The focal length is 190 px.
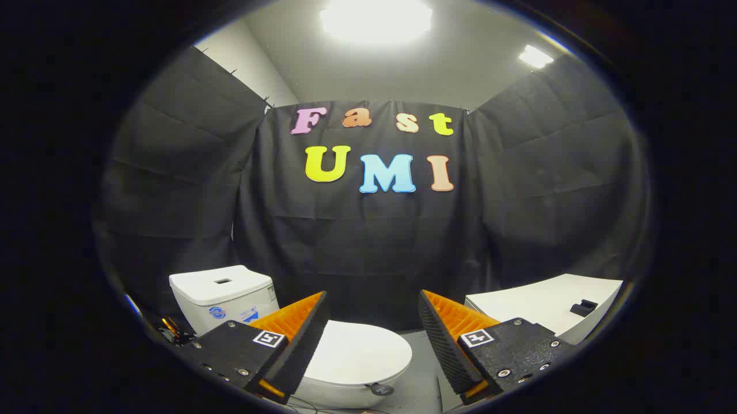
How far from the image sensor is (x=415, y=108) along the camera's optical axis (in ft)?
4.11

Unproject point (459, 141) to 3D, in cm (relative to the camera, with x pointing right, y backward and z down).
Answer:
(62.6, -122.3, -62.7)

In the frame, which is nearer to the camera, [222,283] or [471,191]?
[222,283]

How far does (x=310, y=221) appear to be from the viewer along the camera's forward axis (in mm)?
1112

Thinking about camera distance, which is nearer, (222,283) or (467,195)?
(222,283)

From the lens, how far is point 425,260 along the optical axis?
115.1 centimetres

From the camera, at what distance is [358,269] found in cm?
111.6

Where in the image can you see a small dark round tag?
(381,389)

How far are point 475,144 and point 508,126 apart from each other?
0.33 metres

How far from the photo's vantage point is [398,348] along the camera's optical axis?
405 mm

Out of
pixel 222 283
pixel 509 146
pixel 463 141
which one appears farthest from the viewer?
pixel 463 141

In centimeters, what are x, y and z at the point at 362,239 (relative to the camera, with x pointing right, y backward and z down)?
(-8.0, -113.3, 17.4)

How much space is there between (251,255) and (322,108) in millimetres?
1326

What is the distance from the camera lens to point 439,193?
47.02 inches

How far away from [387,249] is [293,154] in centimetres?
94.9

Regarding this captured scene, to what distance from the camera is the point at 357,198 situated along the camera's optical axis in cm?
115.1

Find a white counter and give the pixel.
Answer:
(536,307)

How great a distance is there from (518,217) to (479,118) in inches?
37.66

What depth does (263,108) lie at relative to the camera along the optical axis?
114.0 cm
